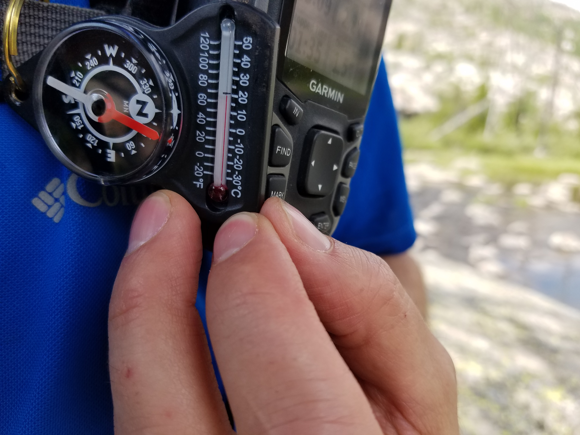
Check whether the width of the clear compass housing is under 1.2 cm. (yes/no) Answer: no
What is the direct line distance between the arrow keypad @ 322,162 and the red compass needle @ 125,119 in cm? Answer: 4 cm
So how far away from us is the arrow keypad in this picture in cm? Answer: 15 cm
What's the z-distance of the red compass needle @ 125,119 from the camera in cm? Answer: 13 cm
